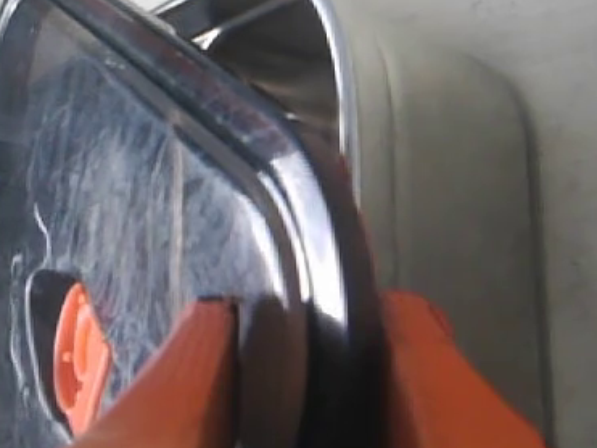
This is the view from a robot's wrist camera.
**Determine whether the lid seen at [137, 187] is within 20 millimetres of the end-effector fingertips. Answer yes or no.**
No.

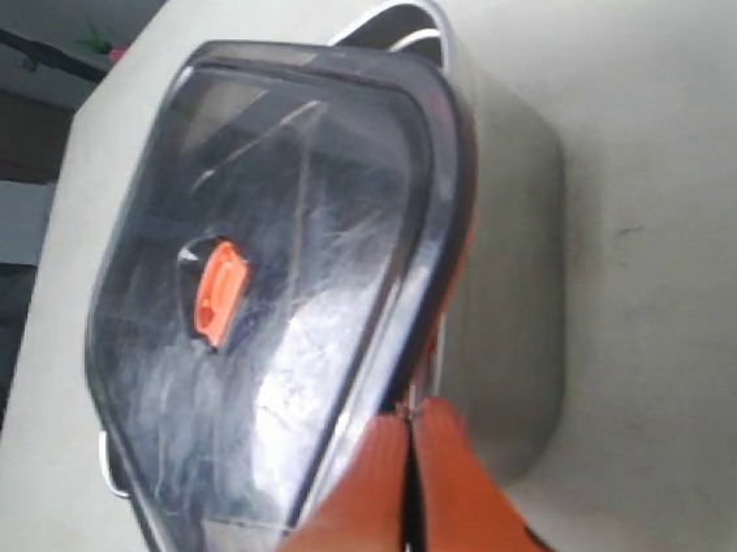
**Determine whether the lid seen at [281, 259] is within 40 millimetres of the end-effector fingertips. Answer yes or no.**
No.

